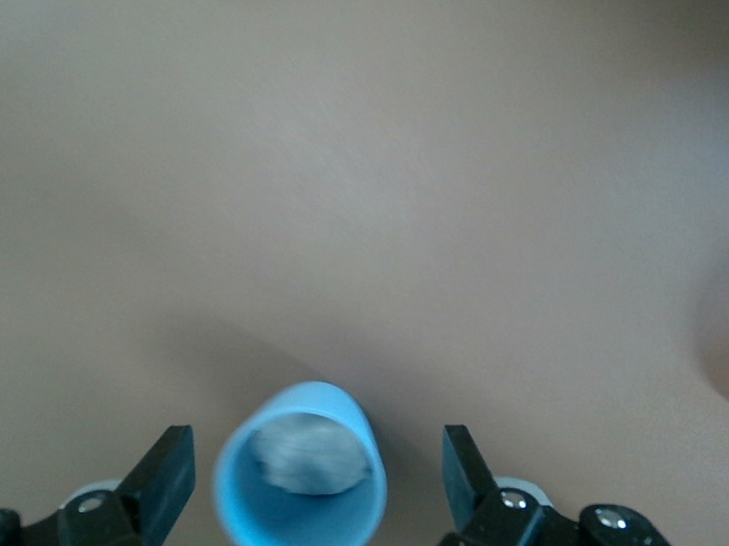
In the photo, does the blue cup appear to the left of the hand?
yep
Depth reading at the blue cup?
257 millimeters
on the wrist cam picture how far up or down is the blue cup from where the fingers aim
86 millimeters down
